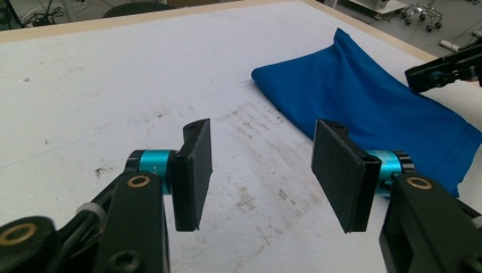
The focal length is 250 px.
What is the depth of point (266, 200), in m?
0.193
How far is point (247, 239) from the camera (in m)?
0.170
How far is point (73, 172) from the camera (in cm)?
18.9
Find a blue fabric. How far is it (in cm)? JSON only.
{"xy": [332, 85], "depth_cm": 29.8}
